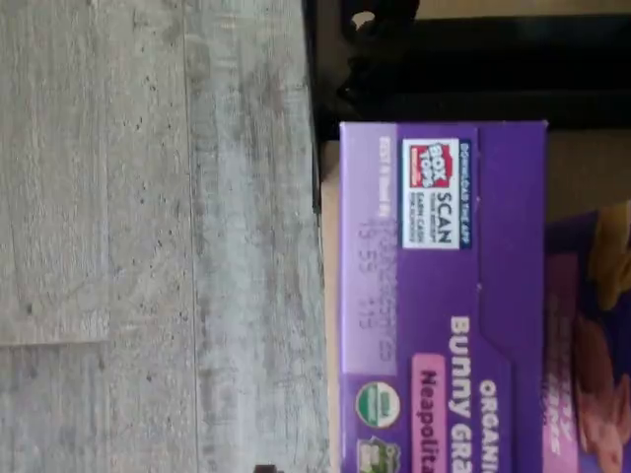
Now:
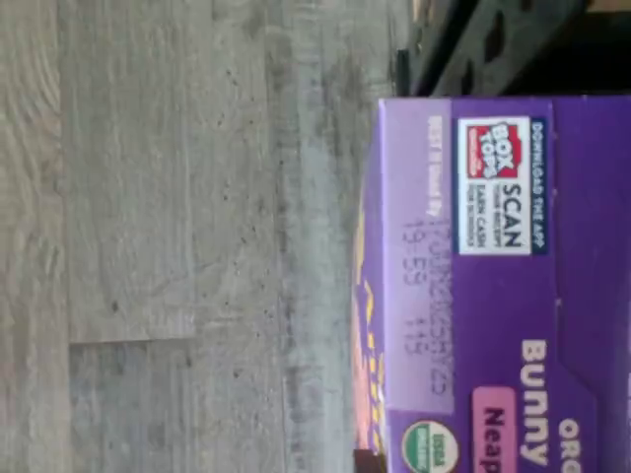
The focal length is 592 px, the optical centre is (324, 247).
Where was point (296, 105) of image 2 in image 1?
[214, 111]
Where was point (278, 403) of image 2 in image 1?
[191, 406]
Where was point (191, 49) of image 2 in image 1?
[111, 56]
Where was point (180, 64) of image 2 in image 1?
[100, 70]
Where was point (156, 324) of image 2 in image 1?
[69, 327]
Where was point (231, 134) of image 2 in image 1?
[149, 138]
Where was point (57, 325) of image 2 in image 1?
out of view
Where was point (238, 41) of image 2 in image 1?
[157, 49]
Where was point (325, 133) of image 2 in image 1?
[243, 137]
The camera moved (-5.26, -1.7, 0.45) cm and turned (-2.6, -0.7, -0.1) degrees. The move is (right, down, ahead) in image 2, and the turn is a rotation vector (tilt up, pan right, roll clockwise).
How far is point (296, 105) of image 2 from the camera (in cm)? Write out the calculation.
In image 1: (214, 111)
Lens distortion: small
Corrected for the turn = (214, 111) rotated by (2.6, 0.7, 0.1) degrees = (221, 83)
Disparity in x = 221 - 296 = -75 px
Pixels from centre = 221 - 324 = -103 px
Depth = (focal length × move right - pixels from centre × move ahead) / disparity = (592 × (-5.26) - (-103) × 0.45) / (-75) = (-3113.92 - (-46.35)) / (-75) = -3067.57 / (-75) = 40.9 cm
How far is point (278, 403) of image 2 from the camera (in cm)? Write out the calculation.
In image 1: (191, 406)
Lens distortion: small
Corrected for the turn = (191, 406) rotated by (2.6, 0.7, 0.1) degrees = (200, 377)
Disparity in x = 200 - 278 = -78 px
Pixels from centre = 200 - 324 = -124 px
Depth = (focal length × move right - pixels from centre × move ahead) / disparity = (592 × (-5.26) - (-124) × 0.45) / (-78) = (-3113.92 - (-55.8)) / (-78) = -3058.12 / (-78) = 39.2 cm
